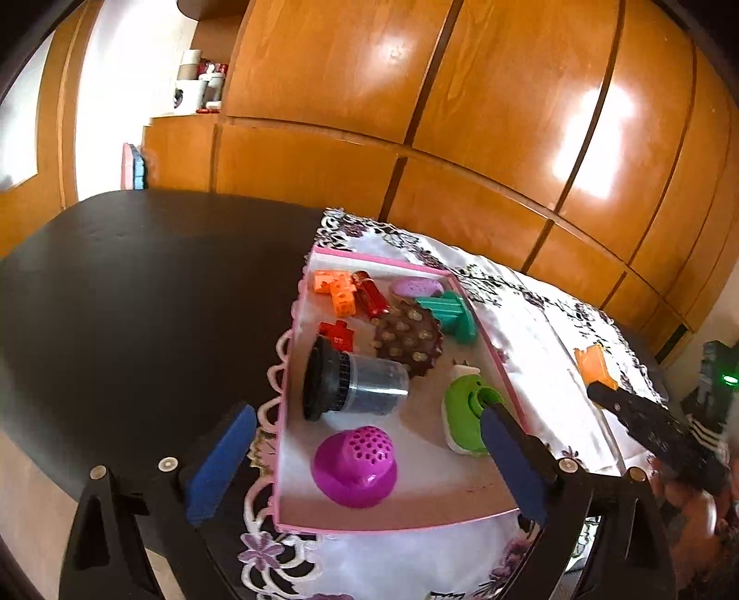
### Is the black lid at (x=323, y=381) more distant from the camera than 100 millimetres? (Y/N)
Y

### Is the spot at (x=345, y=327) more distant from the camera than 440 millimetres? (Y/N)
N

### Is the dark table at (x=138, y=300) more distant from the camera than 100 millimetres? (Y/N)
Y

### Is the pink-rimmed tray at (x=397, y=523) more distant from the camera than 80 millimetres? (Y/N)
Y

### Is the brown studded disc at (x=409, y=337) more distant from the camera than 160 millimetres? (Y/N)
Y

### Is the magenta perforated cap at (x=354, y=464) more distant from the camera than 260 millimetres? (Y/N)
N

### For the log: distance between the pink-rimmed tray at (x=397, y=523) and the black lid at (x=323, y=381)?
It comes to 105 millimetres.

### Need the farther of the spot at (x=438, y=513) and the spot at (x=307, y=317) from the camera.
The spot at (x=307, y=317) is further.

